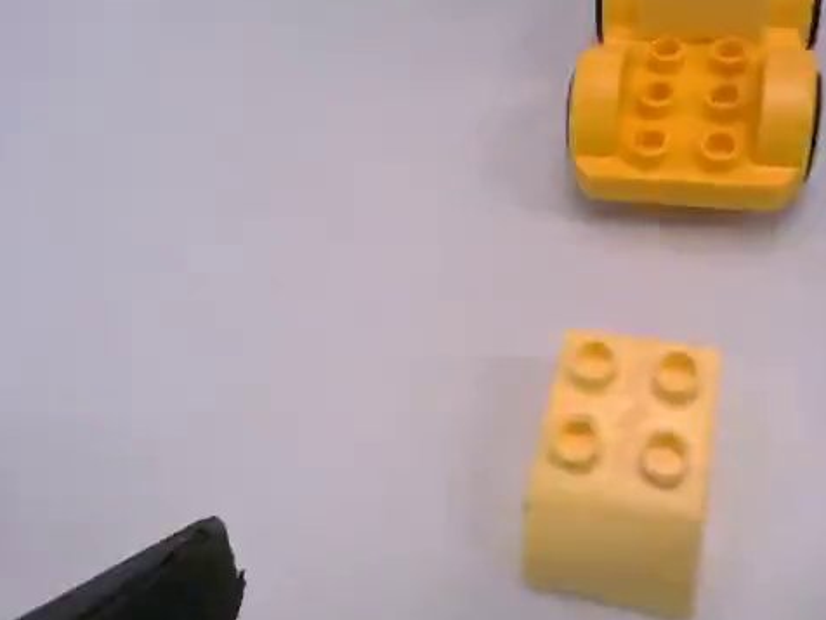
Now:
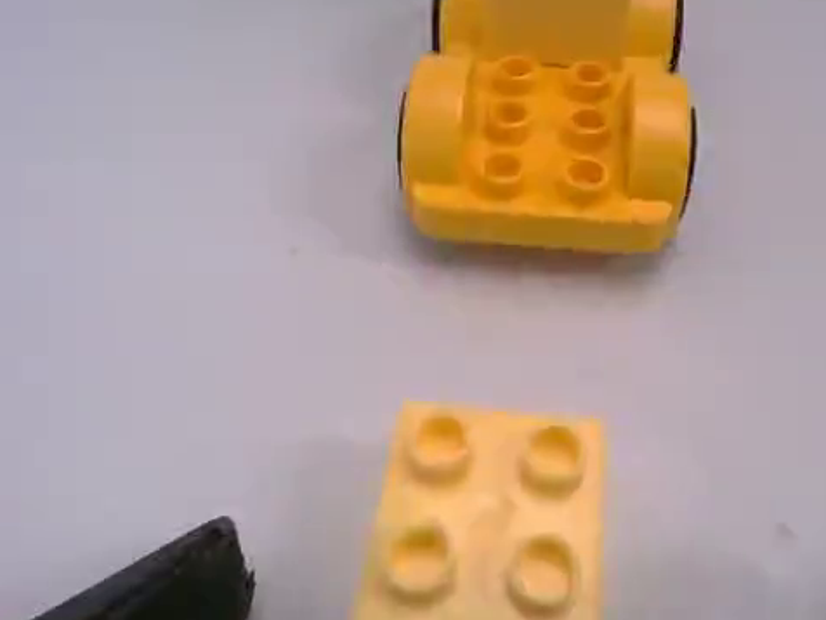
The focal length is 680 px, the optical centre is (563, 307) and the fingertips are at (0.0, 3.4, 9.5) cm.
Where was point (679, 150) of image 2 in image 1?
[802, 121]
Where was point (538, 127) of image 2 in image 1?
[681, 104]
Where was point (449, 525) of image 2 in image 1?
[598, 418]
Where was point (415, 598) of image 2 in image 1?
[574, 465]
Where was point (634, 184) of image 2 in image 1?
[761, 153]
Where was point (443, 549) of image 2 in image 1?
[594, 434]
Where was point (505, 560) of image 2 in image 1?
[639, 445]
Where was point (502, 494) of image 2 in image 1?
[638, 399]
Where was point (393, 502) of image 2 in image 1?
[558, 399]
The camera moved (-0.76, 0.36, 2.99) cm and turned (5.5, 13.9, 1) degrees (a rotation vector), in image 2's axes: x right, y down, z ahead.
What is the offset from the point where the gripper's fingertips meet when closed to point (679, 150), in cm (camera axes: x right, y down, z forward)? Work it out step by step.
In image 1: (802, 121)
Lens distortion: small
Without the rotation = (802, 121) rotated by (-5.5, -13.9, -1) degrees = (623, 195)
Disparity in x = 623 − 679 = -56 px
Pixels from centre = 623 − 563 = 60 px
Depth = (focal length × move right − pixels from centre × move ahead) / disparity = (680 × (-0.76) − 60 × 2.99) / (-56) = (-516.8 − 179.4) / (-56) = -696.2 / (-56) = 12.4 cm
Right of the camera = (x − centre x) × depth / focal length = (679 − 563) × 12.4 / 680 = 2.1 cm
Down from the camera = (y − centre y) × depth / focal length = (150 − 307) × 12.4 / 680 = -2.9 cm
Offset = (right, down, depth) − fingertips = (2.1, -2.9, 12.4) − (0.0, 3.4, 9.5) = (2.1, -6.3, 2.9) cm
Is that point where the fingertips would close? no
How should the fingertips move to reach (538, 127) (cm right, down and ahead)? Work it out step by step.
In image 1: (681, 104)
Lens distortion: small
Without the rotation = (681, 104) rotated by (-5.5, -13.9, -1) degrees = (511, 175)
Disparity in y = 175 − 127 = 48 px
Pixels from centre = 175 − 307 = -132 px
Depth = (focal length × move down − pixels from centre × move ahead) / disparity = (680 × 0.36 − (-132) × 2.99) / 48 = (244.8 − (-394.68)) / 48 = 639.48 / 48 = 13.3 cm
Right of the camera = (x − centre x) × depth / focal length = (538 − 563) × 13.3 / 680 = -0.5 cm
Down from the camera = (y − centre y) × depth / focal length = (127 − 307) × 13.3 / 680 = -3.5 cm
Offset = (right, down, depth) − fingertips = (-0.5, -3.5, 13.3) − (0.0, 3.4, 9.5) = (-0.5, -6.9, 3.8) cm
Is that point where the fingertips would close? no
